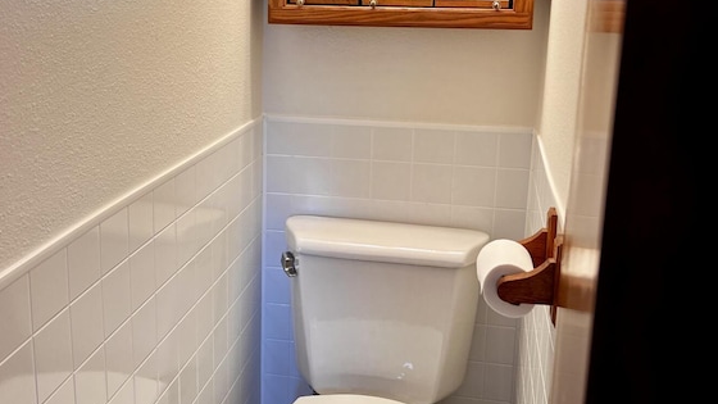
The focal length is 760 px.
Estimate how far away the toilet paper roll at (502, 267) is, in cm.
100.7
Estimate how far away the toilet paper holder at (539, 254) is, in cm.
89.0
